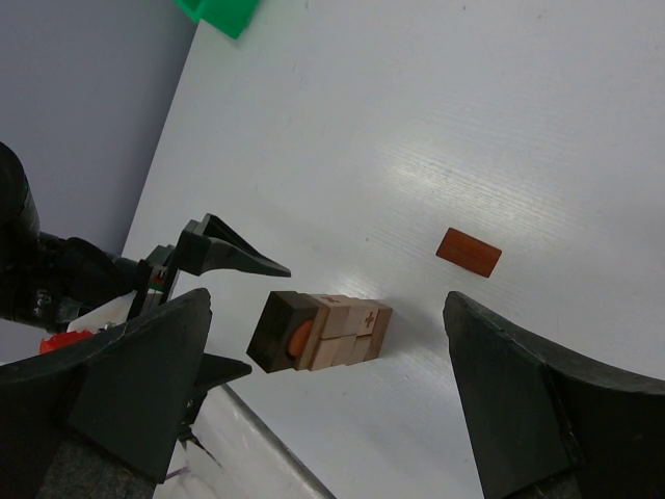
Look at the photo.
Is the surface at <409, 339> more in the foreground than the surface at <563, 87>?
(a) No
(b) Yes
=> (a)
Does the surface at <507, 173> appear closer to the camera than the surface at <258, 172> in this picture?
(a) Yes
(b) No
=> (a)
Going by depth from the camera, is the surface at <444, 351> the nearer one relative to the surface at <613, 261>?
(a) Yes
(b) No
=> (b)
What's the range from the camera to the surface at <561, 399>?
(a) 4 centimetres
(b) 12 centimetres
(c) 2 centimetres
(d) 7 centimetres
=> (d)
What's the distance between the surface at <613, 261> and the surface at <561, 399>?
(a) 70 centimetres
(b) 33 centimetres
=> (b)
